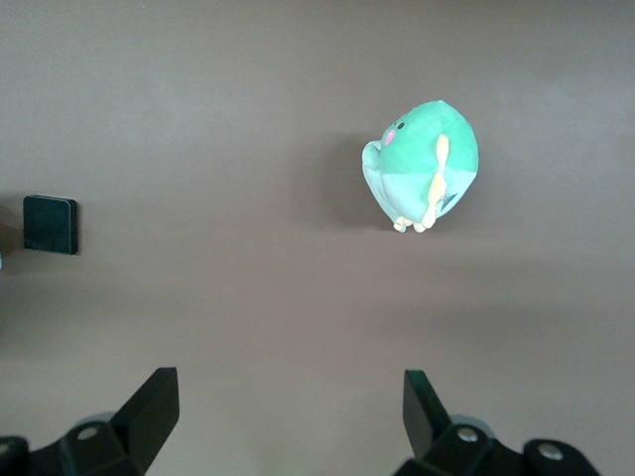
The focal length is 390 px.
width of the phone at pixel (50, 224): 8 cm
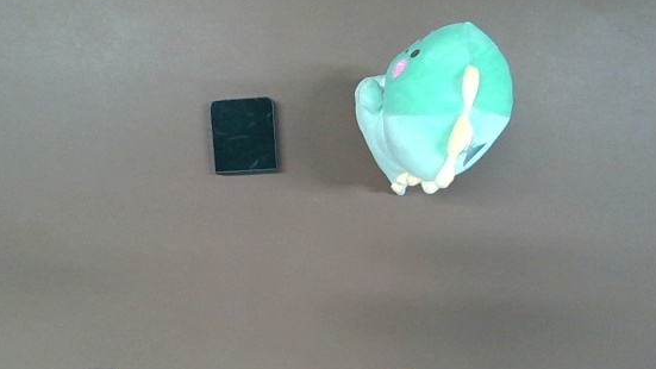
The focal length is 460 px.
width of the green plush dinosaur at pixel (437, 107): 11 cm
